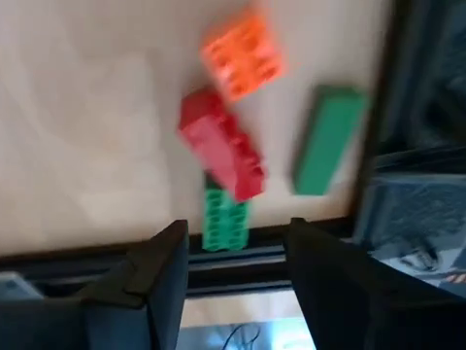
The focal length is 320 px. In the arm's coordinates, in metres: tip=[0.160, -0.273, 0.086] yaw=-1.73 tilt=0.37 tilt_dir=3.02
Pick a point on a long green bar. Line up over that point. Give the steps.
Long green bar: at (324, 139)
Spot straight below the gripper: (222, 122)
Gap right in the image ≈ 0.061 m
Gap up in the image ≈ -0.019 m
Image right, in the arm's axes = (cos(yaw), sin(yaw)) = (cos(-1.73), sin(-1.73)) = (-0.159, -0.987)
Image up, in the arm's axes = (-sin(yaw), cos(yaw)) = (0.987, -0.159)
Move = gap right × image right + gap up × image up = 0.061 × (-0.159, -0.987) + (-0.019) × (0.987, -0.159) = (-0.028, -0.057) m
Goal = tip + move = (0.160, -0.273) + (-0.028, -0.057) = (0.132, -0.330) m
Distance to move = √((-0.028)² + (-0.057)²) = 0.064 m
Lined up to begin with (within 0.02 m)? 0.064 ≥ 0.02, so no
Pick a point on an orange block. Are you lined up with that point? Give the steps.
Orange block: at (244, 55)
Spot straight below the gripper: (222, 122)
Gap right in the image ≈ 0.009 m
Gap up in the image ≈ 0.032 m
Image right, in the arm's axes = (cos(yaw), sin(yaw)) = (cos(-1.73), sin(-1.73)) = (-0.159, -0.987)
Image up, in the arm's axes = (-sin(yaw), cos(yaw)) = (0.987, -0.159)
Move = gap right × image right + gap up × image up = 0.009 × (-0.159, -0.987) + 0.032 × (0.987, -0.159) = (0.030, -0.014) m
Goal = tip + move = (0.160, -0.273) + (0.030, -0.014) = (0.190, -0.287) m
Distance to move = √(0.030² + (-0.014)²) = 0.033 m
Lined up (within 0.02 m)? 0.033 ≥ 0.02, so no
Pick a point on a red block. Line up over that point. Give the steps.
Red block: at (221, 155)
Spot straight below the gripper: (222, 122)
Gap right in the image ≈ 0.000 m
Gap up in the image ≈ -0.018 m
Image right, in the arm's axes = (cos(yaw), sin(yaw)) = (cos(-1.73), sin(-1.73)) = (-0.159, -0.987)
Image up, in the arm's axes = (-sin(yaw), cos(yaw)) = (0.987, -0.159)
Move = gap right × image right + gap up × image up = 0.000 × (-0.159, -0.987) + (-0.018) × (0.987, -0.159) = (-0.018, 0.003) m
Goal = tip + move = (0.160, -0.273) + (-0.018, 0.003) = (0.142, -0.270) m
Distance to move = √((-0.018)² + 0.003²) = 0.018 m
Lined up to begin with (within 0.02 m)? 0.018 < 0.02, so yes
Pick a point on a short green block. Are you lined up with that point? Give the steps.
Short green block: at (224, 218)
Spot straight below the gripper: (222, 122)
Gap right in the image ≈ 0.005 m
Gap up in the image ≈ -0.084 m
Image right, in the arm's axes = (cos(yaw), sin(yaw)) = (cos(-1.73), sin(-1.73)) = (-0.159, -0.987)
Image up, in the arm's axes = (-sin(yaw), cos(yaw)) = (0.987, -0.159)
Move = gap right × image right + gap up × image up = 0.005 × (-0.159, -0.987) + (-0.084) × (0.987, -0.159) = (-0.084, 0.008) m
Goal = tip + move = (0.160, -0.273) + (-0.084, 0.008) = (0.076, -0.265) m
Distance to move = √((-0.084)² + 0.008²) = 0.084 m
Lined up (within 0.02 m)? 0.084 ≥ 0.02, so no
